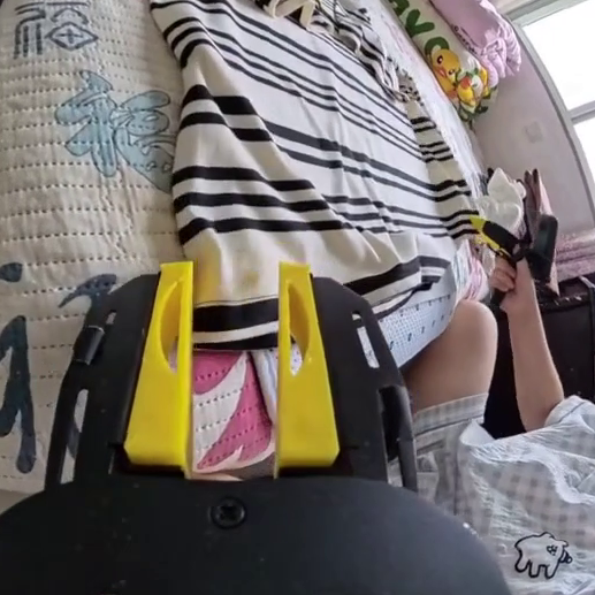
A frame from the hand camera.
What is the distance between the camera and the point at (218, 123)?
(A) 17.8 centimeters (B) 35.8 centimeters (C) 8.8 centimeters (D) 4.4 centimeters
(A) 17.8 centimeters
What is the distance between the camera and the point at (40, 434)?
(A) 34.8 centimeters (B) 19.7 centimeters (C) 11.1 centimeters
(C) 11.1 centimeters
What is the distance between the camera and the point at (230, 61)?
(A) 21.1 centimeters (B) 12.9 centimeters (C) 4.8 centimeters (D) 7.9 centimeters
(A) 21.1 centimeters
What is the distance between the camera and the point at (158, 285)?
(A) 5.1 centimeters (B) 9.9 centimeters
(B) 9.9 centimeters
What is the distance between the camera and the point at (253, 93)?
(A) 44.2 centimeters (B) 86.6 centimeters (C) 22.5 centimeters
(C) 22.5 centimeters
